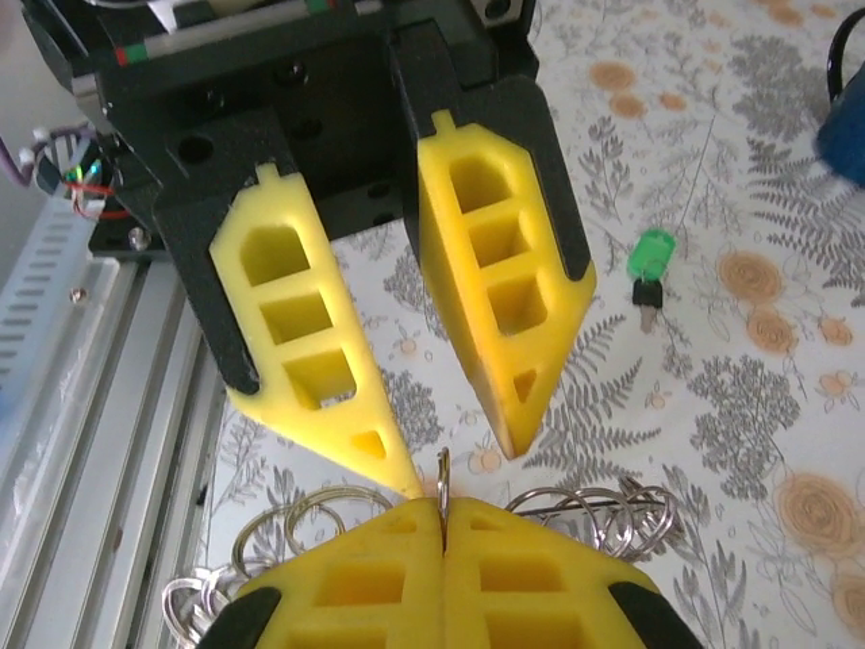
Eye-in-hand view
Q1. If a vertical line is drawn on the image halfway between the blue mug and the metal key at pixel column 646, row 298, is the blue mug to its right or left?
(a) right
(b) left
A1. (a)

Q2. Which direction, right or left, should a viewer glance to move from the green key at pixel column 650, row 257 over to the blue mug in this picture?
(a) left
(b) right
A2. (b)

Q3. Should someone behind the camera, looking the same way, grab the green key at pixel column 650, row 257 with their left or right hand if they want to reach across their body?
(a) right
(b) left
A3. (b)

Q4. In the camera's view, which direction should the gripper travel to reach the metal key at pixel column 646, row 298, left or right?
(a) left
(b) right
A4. (b)

